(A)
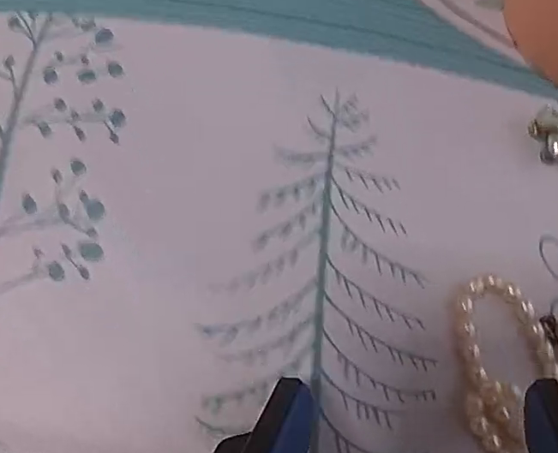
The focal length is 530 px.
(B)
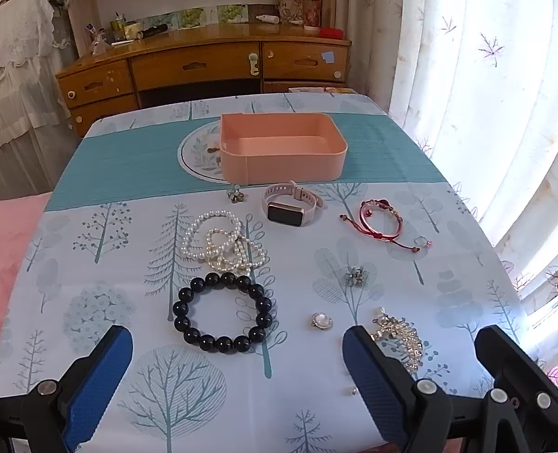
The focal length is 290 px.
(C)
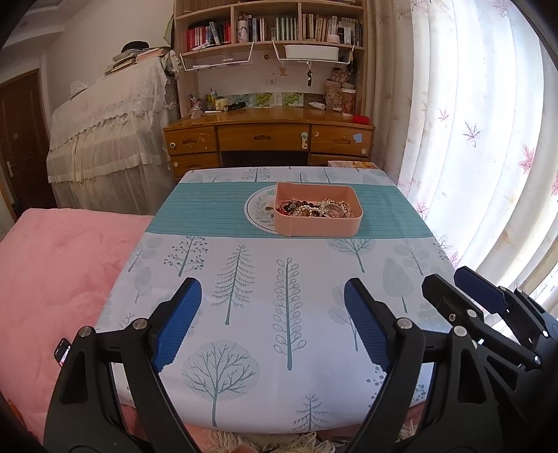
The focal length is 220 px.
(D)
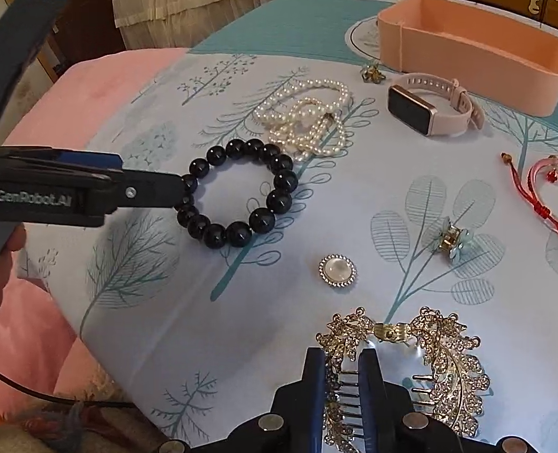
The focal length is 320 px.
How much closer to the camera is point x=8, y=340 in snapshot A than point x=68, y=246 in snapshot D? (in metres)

0.124 metres

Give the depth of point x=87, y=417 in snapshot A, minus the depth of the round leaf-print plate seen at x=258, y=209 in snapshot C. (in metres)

-0.361 metres

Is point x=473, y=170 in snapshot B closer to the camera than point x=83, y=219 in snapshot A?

no

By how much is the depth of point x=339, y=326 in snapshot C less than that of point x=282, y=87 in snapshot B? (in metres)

0.760 metres

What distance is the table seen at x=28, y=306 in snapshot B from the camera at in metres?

0.232 metres

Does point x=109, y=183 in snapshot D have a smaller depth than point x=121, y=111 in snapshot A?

yes

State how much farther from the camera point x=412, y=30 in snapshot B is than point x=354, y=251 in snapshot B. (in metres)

0.277 metres

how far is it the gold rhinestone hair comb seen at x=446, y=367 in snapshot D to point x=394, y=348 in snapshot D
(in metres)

0.026 metres

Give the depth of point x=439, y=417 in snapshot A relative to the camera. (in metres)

0.128 metres

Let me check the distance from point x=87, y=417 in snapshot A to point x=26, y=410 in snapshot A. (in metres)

0.018 metres

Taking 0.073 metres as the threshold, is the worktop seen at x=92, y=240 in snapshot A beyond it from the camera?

yes

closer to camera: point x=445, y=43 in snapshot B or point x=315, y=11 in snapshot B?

point x=445, y=43 in snapshot B

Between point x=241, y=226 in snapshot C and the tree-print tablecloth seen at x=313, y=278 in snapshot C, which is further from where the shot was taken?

point x=241, y=226 in snapshot C

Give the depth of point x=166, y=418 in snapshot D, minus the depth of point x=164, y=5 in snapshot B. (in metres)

-0.922 metres

